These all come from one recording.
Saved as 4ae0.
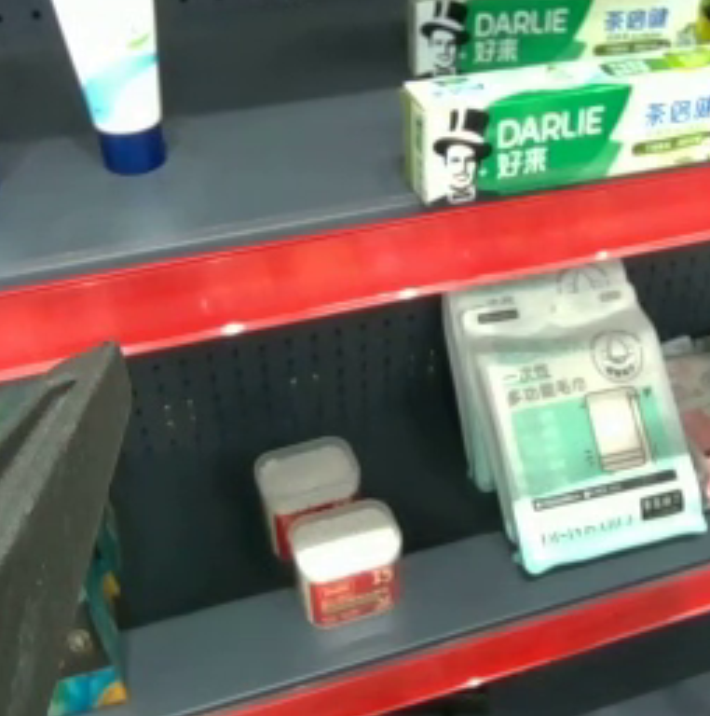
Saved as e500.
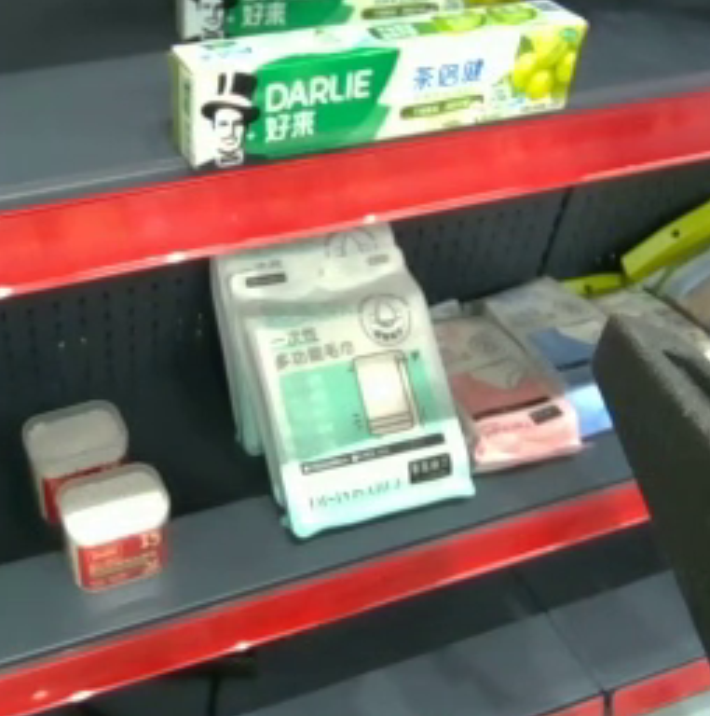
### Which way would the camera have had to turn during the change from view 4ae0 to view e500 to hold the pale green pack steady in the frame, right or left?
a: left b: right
a

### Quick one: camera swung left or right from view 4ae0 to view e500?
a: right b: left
a

